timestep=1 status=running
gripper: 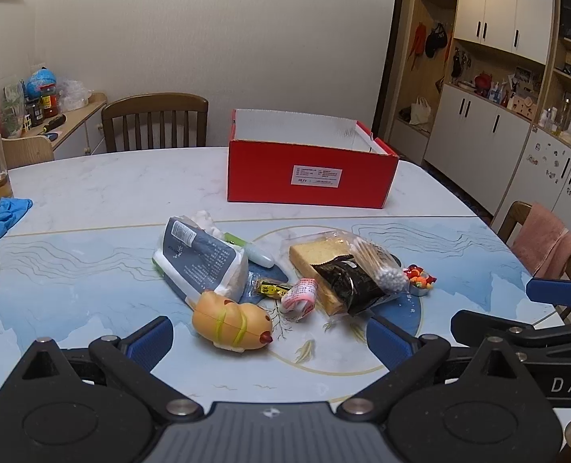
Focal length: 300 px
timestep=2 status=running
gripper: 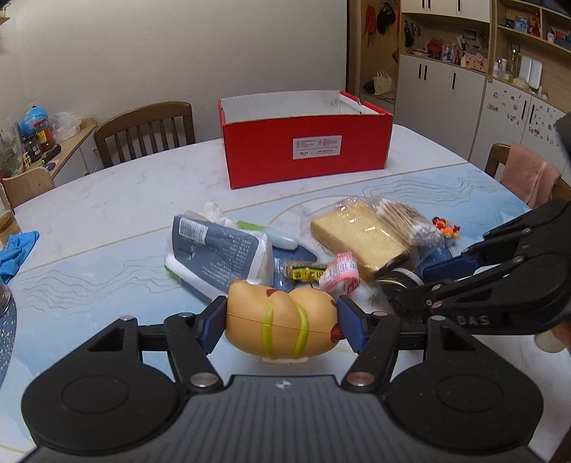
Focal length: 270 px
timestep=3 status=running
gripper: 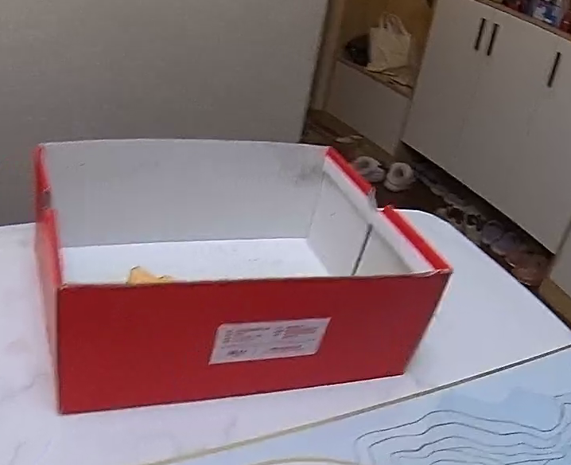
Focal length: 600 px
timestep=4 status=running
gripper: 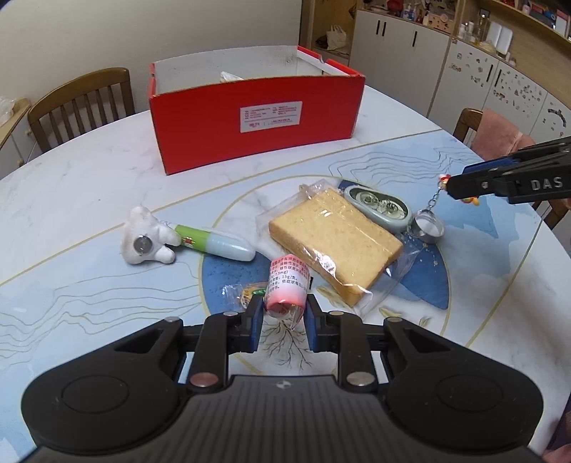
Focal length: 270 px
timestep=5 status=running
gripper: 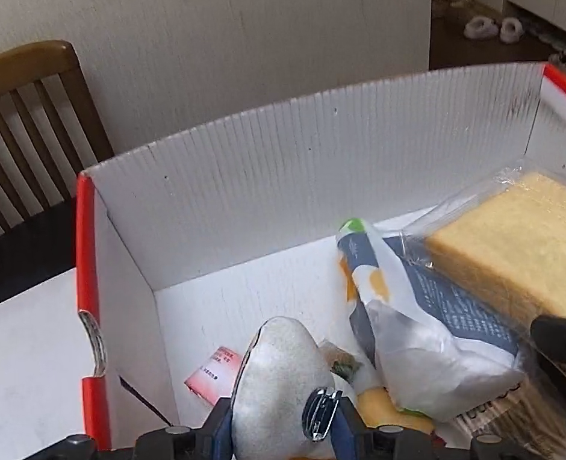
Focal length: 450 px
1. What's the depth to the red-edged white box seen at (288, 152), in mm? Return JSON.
{"estimate_mm": 243}
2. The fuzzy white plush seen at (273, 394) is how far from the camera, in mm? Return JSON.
{"estimate_mm": 129}
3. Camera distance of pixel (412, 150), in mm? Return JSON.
{"estimate_mm": 265}
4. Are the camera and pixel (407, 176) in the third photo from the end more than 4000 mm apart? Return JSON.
{"estimate": false}
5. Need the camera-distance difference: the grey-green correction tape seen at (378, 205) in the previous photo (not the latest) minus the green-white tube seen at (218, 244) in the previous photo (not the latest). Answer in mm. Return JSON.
{"estimate_mm": 50}
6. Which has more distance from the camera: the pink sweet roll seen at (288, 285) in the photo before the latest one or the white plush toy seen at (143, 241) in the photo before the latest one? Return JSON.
{"estimate": "white plush toy"}
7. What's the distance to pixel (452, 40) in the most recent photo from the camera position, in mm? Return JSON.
{"estimate_mm": 2096}
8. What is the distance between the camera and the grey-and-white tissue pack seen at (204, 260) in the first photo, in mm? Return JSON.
{"estimate_mm": 311}
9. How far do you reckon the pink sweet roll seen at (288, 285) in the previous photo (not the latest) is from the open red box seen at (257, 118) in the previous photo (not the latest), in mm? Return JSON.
{"estimate_mm": 244}
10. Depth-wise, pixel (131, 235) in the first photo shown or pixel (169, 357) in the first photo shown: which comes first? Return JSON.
{"estimate": "pixel (169, 357) in the first photo shown"}
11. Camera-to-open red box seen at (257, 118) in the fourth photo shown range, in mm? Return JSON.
{"estimate_mm": 305}
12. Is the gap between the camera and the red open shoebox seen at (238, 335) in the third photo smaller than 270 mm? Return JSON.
{"estimate": false}
